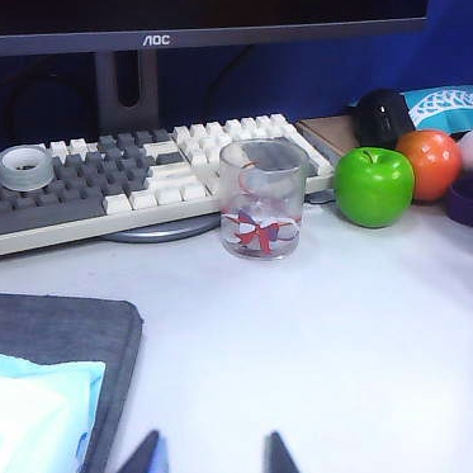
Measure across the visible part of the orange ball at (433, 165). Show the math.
Real size: about 7.1 cm
Endpoints: (420, 130), (444, 193)
Apparent size = sqrt((444 - 420)^2 + (193 - 130)^2) = 67 px
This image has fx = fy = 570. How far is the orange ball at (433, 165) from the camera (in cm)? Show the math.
Depth = focal length * real size / apparent size = 570 * 7.1 / 67 = 60.4 cm
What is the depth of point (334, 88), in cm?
77.5
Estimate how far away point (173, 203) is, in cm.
53.5
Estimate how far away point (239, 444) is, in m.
0.340
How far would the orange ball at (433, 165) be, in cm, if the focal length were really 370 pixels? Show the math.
Depth = focal length * real size / apparent size = 370 * 7.1 / 67 = 39.2 cm
